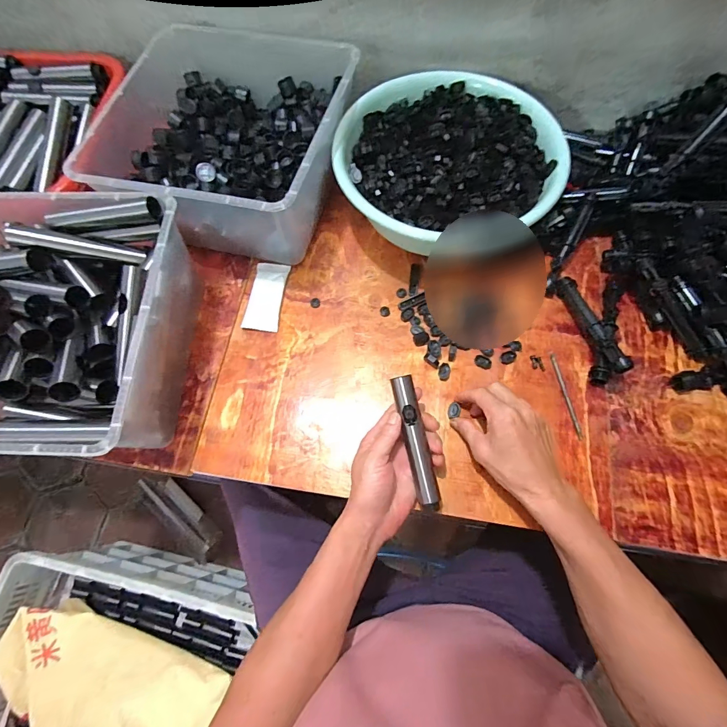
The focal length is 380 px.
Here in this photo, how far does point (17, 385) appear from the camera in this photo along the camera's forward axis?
0.39m

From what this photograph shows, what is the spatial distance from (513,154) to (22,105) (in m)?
0.70

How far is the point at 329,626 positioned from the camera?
37.0 centimetres

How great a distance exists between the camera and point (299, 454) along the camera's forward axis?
1.547 ft

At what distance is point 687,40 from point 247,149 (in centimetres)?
60.2

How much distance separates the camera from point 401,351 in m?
0.51

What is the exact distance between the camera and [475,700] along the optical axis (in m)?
0.28

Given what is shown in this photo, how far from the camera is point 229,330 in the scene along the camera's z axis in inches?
21.18

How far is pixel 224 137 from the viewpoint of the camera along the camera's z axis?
1.894ft

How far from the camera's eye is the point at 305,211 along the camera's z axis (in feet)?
1.67

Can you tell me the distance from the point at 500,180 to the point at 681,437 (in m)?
0.40

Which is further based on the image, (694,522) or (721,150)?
(721,150)

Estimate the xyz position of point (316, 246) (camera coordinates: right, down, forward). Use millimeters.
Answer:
(-71, -177, 574)

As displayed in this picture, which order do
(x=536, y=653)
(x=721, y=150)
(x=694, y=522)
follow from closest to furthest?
(x=536, y=653)
(x=694, y=522)
(x=721, y=150)

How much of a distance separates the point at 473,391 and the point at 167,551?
1.01m

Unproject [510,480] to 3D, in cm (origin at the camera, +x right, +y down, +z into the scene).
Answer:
(15.2, 12.1, 39.3)

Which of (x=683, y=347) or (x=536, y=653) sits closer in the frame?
(x=536, y=653)

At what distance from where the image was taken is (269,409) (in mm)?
495

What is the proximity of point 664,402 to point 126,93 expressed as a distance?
803 mm

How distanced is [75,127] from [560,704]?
851 millimetres

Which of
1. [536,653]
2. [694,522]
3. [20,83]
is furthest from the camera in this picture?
[20,83]

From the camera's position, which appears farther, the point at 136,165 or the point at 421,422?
the point at 136,165

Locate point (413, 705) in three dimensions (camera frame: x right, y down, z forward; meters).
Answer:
(0.038, 0.258, 0.286)
